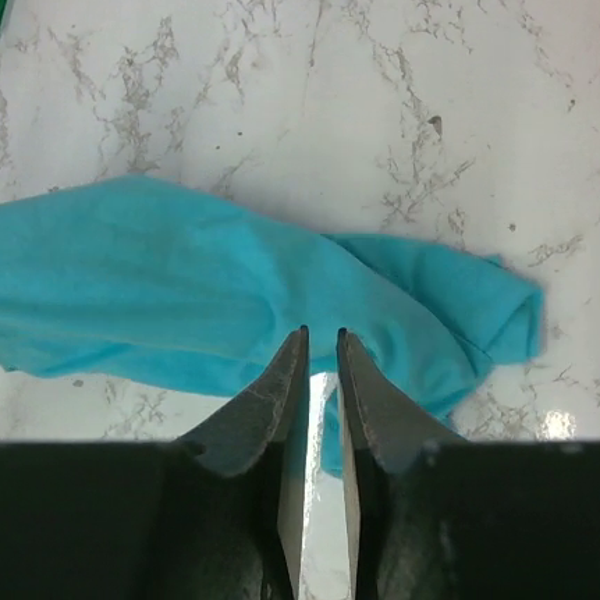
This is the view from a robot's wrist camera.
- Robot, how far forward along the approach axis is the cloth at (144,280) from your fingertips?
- Around 13.5 cm forward.
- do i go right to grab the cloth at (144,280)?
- no
